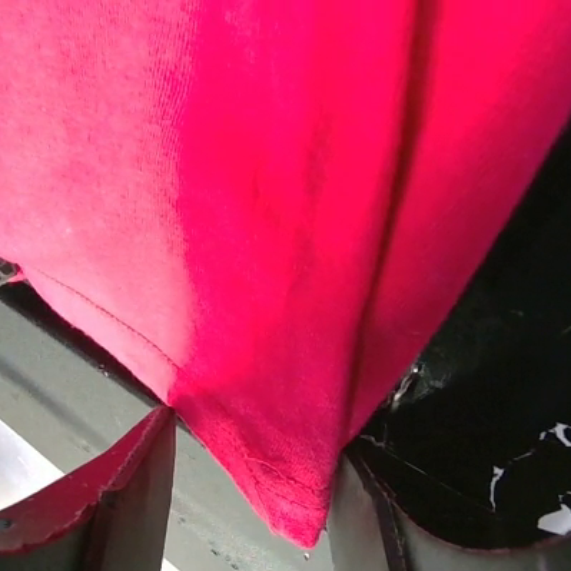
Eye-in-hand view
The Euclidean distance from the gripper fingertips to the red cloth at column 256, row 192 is 8 cm.
